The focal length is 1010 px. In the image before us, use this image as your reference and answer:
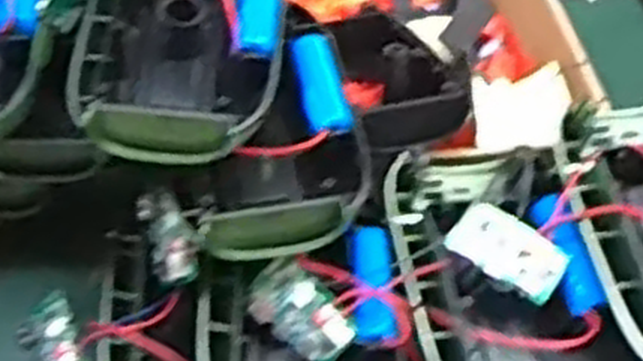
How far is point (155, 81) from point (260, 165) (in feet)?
0.234

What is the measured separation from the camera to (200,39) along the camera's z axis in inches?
20.31

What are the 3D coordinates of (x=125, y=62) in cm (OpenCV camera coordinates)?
(-10.1, -6.1, 51.6)

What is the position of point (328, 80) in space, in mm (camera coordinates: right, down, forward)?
(3, -51, 522)

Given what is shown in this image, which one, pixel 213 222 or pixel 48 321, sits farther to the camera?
pixel 48 321

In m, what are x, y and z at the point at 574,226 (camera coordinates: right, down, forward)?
(0.124, 0.023, 0.520)

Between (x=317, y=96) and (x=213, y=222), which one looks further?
(x=317, y=96)

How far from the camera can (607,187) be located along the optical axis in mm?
526

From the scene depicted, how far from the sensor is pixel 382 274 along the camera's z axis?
19.89 inches

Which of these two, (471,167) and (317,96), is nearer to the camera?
(317,96)

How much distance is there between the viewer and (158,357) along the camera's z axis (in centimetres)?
48.9

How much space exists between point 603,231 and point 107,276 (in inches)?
9.79

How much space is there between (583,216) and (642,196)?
4.4cm

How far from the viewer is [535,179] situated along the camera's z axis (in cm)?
54.4

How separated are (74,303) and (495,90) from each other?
0.314 meters

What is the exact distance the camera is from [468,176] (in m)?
0.573

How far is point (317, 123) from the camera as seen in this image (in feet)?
1.631

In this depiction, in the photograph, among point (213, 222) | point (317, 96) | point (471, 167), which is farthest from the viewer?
point (471, 167)

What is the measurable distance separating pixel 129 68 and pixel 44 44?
47 mm

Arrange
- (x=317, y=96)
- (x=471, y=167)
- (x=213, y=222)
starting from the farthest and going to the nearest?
(x=471, y=167)
(x=317, y=96)
(x=213, y=222)

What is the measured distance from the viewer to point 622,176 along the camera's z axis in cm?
53.5

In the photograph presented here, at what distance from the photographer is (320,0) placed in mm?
712

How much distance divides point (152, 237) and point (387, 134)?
0.453ft
